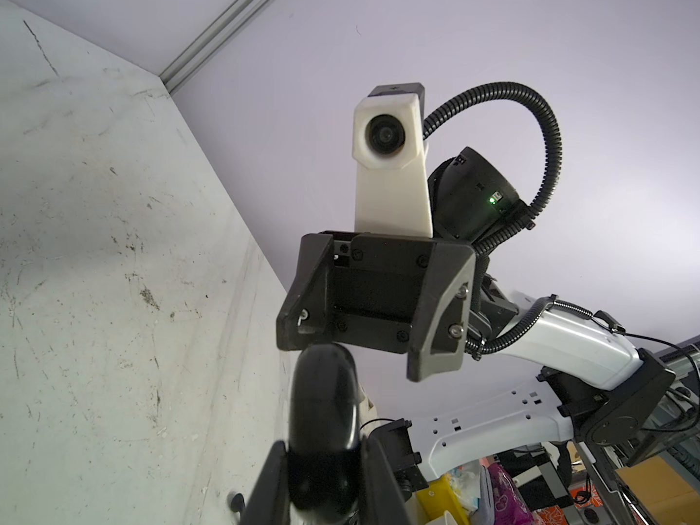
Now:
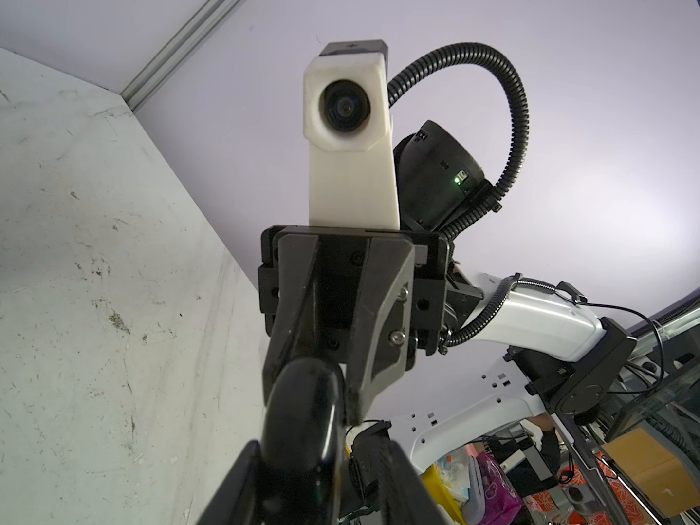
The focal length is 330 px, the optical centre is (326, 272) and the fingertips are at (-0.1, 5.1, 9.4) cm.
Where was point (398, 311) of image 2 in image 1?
[456, 306]
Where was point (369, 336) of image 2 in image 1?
[429, 325]
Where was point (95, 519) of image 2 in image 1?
[120, 485]
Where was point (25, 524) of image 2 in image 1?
[56, 482]
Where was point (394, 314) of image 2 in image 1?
[452, 308]
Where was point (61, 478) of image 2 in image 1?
[90, 442]
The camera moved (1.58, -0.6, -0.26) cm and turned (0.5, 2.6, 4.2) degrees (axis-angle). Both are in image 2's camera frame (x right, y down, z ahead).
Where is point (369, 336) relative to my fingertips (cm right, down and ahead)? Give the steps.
In image 1: (429, 325)
Lens distortion: small
With the camera's turn undone = (429, 325) rotated by (-0.5, -2.6, -4.2) degrees = (417, 320)
Parallax in x = 417 − 369 = 48 px
Pixels from centre = 417 − 326 = 91 px
Depth = (focal length × move right − pixels from centre × move ahead) / parallax = (330 × 1.58 − 91 × (-0.26)) / 48 = (521.4 − (-23.66)) / 48 = 545.06 / 48 = 11.4 cm
Right of the camera = (x − centre x) × depth / focal length = (369 − 326) × 11.4 / 330 = 1.5 cm
Down from the camera = (y − centre y) × depth / focal length = (336 − 272) × 11.4 / 330 = 2.2 cm
From the fingertips = (right, down, depth) − fingertips = (1.5, 2.2, 11.4) − (-0.1, 5.1, 9.4) = (1.6, -2.9, 2.0) cm
Would closing now pinch that exact spot? no
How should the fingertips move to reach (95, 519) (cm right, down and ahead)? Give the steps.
In image 1: (120, 485)
Lens distortion: small
With the camera's turn undone = (120, 485) rotated by (-0.5, -2.6, -4.2) degrees = (114, 511)
Parallax in x = 114 − 95 = 19 px
Pixels from centre = 114 − 326 = -212 px
Depth = (focal length × move right − pixels from centre × move ahead) / parallax = (330 × 1.58 − (-212) × (-0.26)) / 19 = (521.4 − 55.12) / 19 = 466.28 / 19 = 24.5 cm
Right of the camera ≈ -17.2 cm
Down from the camera ≈ 17.2 cm
From the fingertips = (right, down, depth) − fingertips = (-17.2, 17.2, 24.5) − (-0.1, 5.1, 9.4) = (-17.1, 12.1, 15.1) cm
Would closing now pinch that exact spot? no
